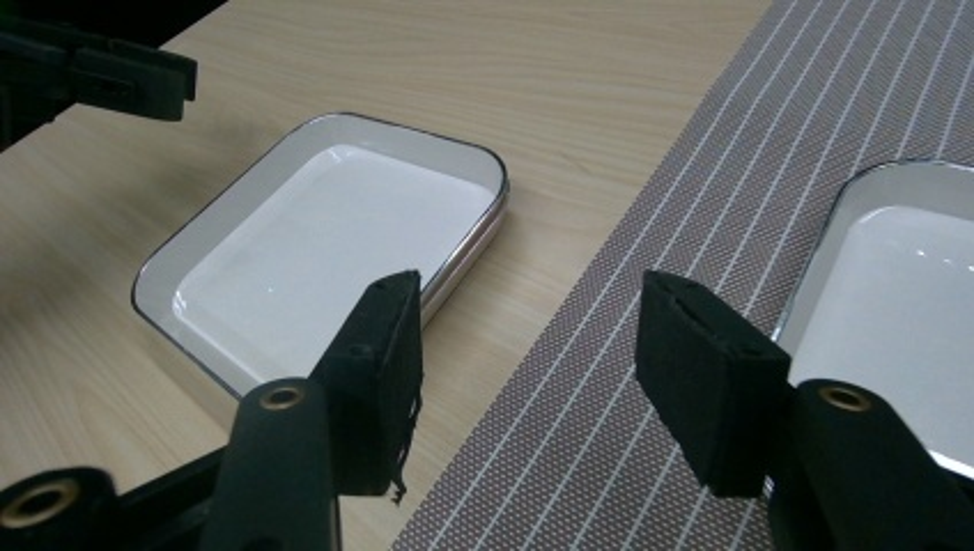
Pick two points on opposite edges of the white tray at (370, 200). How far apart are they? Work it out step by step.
Real size ≈ 15.8 cm
Edge pixels: (203, 363), (454, 141)
Size in pixels = √((454 − 203)² + (363 − 141)²) = 335 px
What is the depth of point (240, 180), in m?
0.274
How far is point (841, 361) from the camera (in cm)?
17.0
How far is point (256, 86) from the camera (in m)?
0.389
